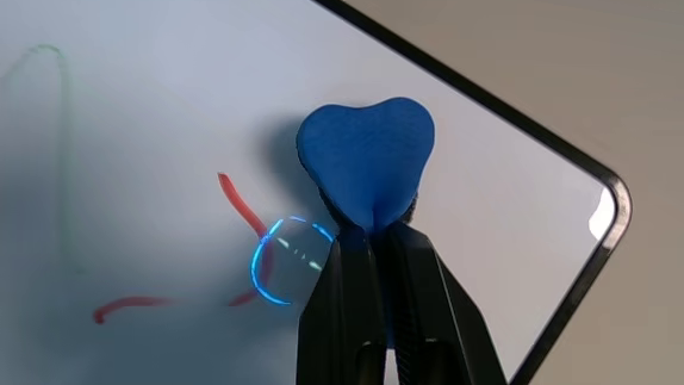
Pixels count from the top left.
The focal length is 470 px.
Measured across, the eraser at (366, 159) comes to 1.4 inches.
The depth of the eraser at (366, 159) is 5.3 inches.
